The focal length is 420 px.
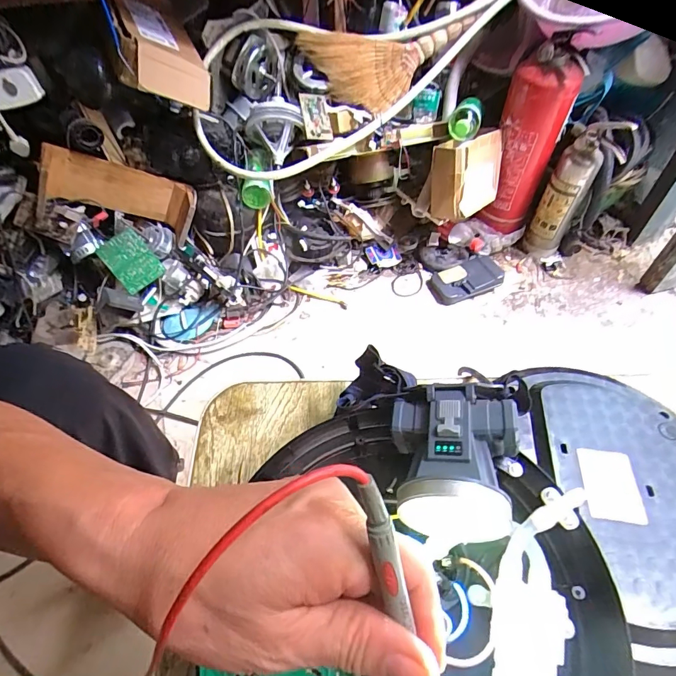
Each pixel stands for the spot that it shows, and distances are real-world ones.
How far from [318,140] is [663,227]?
98.4cm

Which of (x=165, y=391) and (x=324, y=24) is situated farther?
(x=324, y=24)

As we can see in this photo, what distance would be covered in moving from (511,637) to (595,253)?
3.977ft

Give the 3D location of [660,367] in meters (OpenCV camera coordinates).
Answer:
(0.742, 0.067, 0.969)

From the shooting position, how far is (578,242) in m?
1.166

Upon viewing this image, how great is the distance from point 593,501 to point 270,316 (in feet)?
2.757

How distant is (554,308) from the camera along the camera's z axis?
106.6 centimetres

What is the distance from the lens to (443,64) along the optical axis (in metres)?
0.948

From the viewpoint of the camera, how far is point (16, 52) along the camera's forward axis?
2.512 feet

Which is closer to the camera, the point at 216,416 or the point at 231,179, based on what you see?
the point at 216,416

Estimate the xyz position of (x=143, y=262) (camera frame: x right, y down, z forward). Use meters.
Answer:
(-0.436, -0.170, 0.945)

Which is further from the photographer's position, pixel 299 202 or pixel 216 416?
pixel 299 202

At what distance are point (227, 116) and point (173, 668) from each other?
41.18 inches

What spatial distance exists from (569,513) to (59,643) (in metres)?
0.767

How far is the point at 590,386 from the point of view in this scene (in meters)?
0.351

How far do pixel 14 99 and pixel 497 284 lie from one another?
1085 mm

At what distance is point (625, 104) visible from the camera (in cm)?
105.9

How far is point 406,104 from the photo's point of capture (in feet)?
3.194

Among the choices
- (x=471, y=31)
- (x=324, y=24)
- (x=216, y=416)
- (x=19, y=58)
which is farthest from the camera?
(x=324, y=24)

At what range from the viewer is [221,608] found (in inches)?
5.99

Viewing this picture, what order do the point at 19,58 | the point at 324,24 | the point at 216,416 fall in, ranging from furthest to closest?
the point at 324,24 → the point at 19,58 → the point at 216,416

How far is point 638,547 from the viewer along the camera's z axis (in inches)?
10.65

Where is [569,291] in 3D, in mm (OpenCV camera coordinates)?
(605, -122, 1098)
